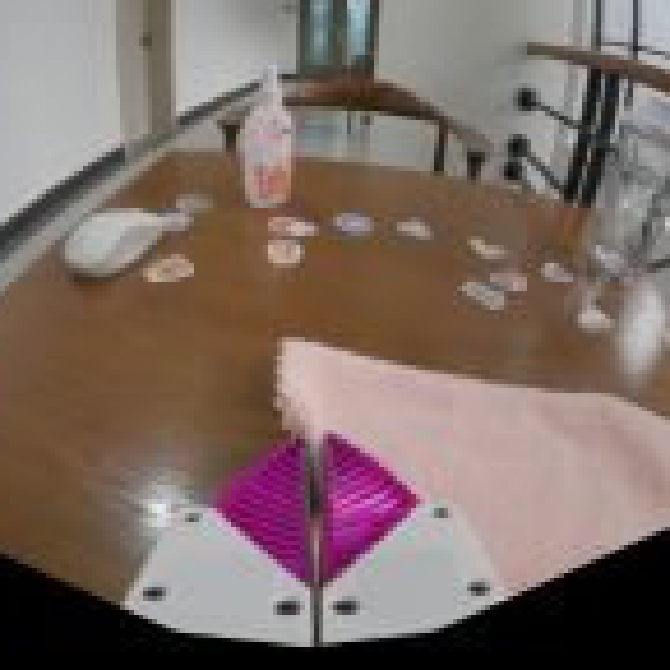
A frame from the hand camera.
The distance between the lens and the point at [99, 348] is 26.7 cm.
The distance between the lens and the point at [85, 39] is 212.8 cm.
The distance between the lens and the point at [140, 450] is 21.7 cm.
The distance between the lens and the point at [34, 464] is 19.7 cm.
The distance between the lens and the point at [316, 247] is 37.6 cm.
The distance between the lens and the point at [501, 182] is 170.5 cm.
